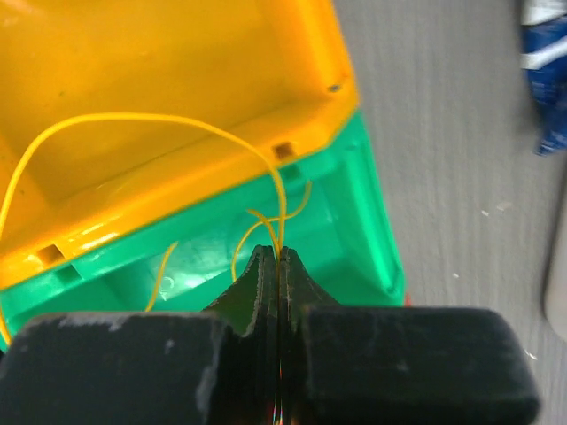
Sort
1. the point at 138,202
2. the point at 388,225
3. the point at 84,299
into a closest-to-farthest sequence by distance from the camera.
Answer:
the point at 138,202
the point at 84,299
the point at 388,225

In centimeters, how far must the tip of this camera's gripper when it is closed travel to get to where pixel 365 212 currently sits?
6.2

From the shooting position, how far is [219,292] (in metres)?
0.23

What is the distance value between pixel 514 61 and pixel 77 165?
0.920 feet

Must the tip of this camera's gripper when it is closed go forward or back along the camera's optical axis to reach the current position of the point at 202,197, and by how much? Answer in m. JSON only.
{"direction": "back", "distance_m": 0.024}

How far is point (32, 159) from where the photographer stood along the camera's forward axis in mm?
175

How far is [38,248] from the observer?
115 millimetres

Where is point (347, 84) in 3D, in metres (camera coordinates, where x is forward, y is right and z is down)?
(0.161, 0.029, -0.060)

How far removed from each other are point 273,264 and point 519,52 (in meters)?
0.23

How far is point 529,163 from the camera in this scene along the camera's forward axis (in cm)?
26.6

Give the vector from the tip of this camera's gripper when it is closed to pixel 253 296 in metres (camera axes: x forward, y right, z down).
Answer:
(-0.058, -0.005, 0.003)

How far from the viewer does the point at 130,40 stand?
169mm

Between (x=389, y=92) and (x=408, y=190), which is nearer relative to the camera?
(x=389, y=92)

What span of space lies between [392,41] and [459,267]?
182 mm

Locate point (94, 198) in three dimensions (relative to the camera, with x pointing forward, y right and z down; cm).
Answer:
(15.1, -8.3, -0.7)

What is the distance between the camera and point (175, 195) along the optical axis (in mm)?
122

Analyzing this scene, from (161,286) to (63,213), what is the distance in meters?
0.08

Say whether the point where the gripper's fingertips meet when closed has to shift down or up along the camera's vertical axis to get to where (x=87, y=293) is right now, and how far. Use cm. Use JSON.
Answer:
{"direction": "down", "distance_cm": 2.3}

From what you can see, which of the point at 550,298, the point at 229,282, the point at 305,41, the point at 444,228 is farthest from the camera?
the point at 550,298

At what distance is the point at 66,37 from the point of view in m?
0.16

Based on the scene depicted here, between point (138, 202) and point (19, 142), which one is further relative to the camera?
point (19, 142)

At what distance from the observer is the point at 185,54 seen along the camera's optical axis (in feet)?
0.58

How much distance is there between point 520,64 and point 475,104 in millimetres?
41

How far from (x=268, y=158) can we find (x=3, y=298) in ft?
0.34

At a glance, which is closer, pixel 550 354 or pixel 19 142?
pixel 19 142

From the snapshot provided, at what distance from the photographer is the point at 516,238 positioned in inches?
11.34

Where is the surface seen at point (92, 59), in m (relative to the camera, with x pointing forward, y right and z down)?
(0.167, -0.093, -0.075)
